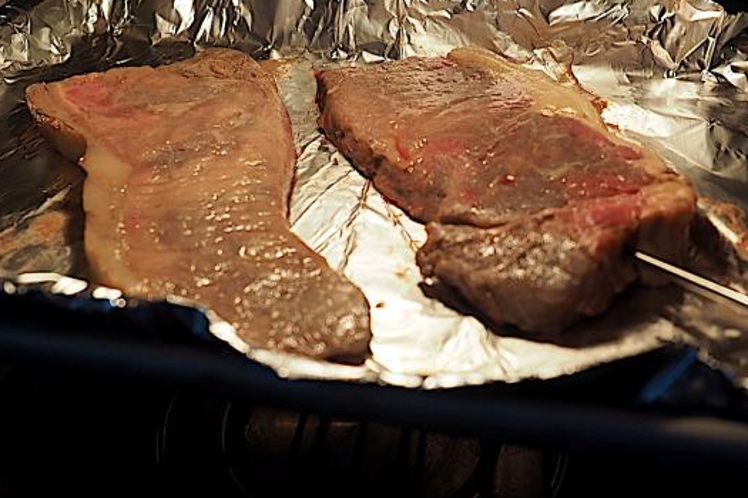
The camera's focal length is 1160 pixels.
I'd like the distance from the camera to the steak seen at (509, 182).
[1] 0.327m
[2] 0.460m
[2]
